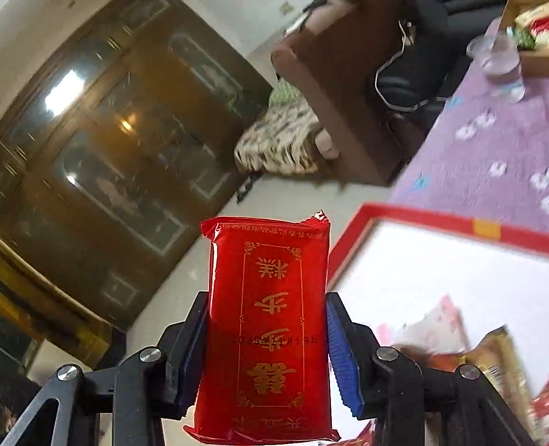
- farther from camera (the surface at (403, 291) vs the surface at (114, 50)): the surface at (114, 50)
- lens-to-surface at (122, 81) distance: 2.4 m
- viewer distance to the surface at (26, 224): 2.2 m
- est. distance the surface at (33, 98) to the surface at (26, 224): 1.3 m
- d(the surface at (122, 81), the surface at (114, 50)): 0.4 m
- range to the surface at (56, 208): 2.3 m
- 3D dist the surface at (56, 208) to the surface at (403, 291): 3.1 m
